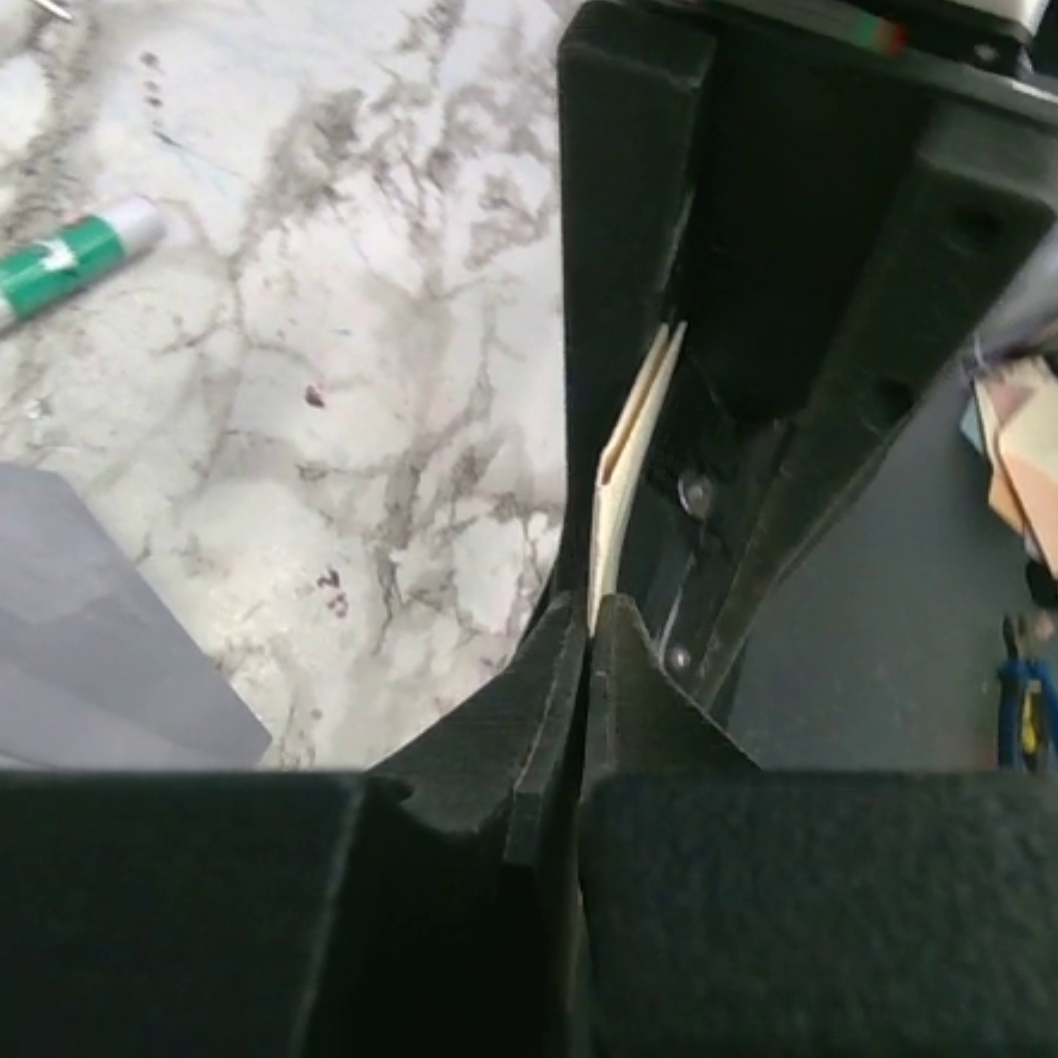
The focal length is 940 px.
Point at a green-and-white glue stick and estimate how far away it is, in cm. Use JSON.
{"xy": [91, 247], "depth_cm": 33.5}
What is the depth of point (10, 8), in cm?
35.7
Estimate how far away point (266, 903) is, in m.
0.030
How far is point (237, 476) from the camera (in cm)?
37.0
